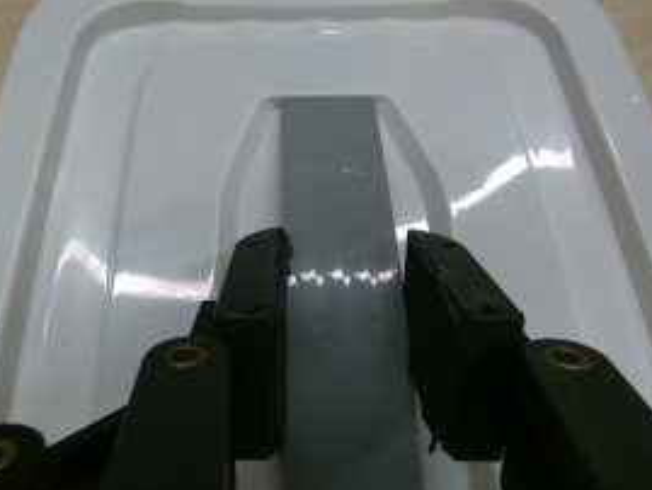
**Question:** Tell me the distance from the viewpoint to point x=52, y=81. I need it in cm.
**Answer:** Approx. 13 cm

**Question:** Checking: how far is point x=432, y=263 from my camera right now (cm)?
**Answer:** Approx. 9 cm

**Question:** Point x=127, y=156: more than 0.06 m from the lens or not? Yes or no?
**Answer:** Yes

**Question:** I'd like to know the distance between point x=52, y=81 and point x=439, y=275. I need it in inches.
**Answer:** Approx. 4 in

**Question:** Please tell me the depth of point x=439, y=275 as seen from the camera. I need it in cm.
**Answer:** Approx. 8 cm

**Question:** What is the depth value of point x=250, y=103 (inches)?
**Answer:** Approx. 6 in

